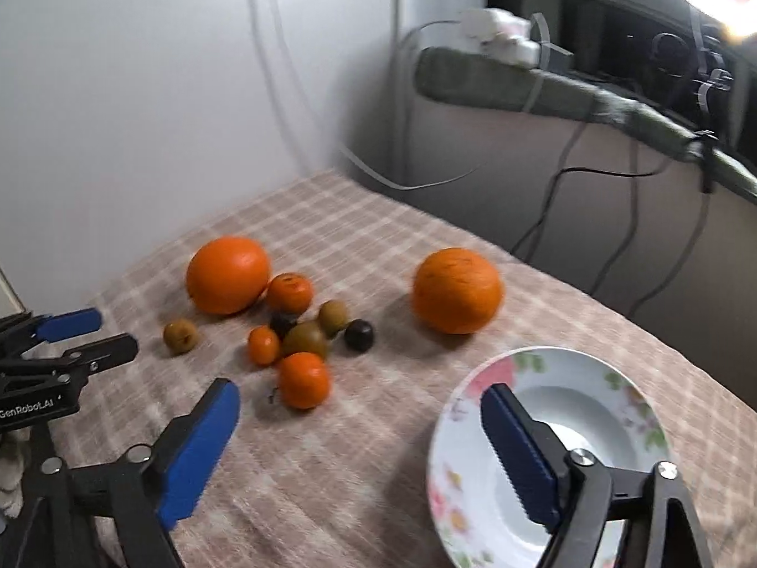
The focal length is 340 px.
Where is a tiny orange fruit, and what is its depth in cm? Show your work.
Position in the image: (304, 377)
Edge pixels: (278, 381), (330, 381)
Apparent size = 330 - 278 = 52 px
True size: about 3.3 cm
Depth = focal length * true size / apparent size = 340 * 3.3 / 52 = 21.6 cm
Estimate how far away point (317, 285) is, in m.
0.31
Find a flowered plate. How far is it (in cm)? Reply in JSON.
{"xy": [590, 404], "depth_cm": 19.0}
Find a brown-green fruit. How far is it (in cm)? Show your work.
Position in the image: (307, 336)
Edge pixels: (284, 338), (326, 340)
Apparent size = sqrt((326 - 284)^2 + (340 - 338)^2) = 42 px
True size: about 3.0 cm
Depth = focal length * true size / apparent size = 340 * 3.0 / 42 = 24.3 cm
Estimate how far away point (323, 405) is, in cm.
21.8
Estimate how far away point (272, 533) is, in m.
0.15
